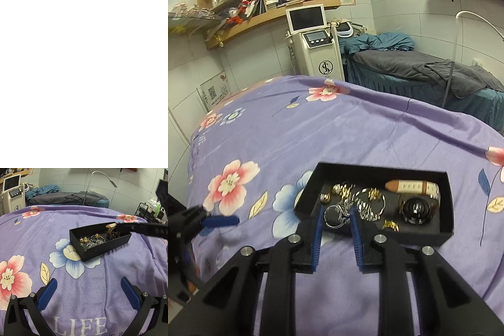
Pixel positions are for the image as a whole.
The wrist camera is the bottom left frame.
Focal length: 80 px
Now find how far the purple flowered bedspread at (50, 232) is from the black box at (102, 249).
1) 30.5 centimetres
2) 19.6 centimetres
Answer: 2)
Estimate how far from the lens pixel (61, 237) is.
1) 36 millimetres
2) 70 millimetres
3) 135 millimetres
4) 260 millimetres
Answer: 4)
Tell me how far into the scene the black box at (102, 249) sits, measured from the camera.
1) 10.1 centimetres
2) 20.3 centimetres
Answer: 2)
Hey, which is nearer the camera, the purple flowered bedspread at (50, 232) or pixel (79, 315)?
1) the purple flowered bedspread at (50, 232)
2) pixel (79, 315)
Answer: 2)
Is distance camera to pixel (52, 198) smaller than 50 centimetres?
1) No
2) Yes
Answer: 1)
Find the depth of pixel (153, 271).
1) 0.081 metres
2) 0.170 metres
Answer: 2)
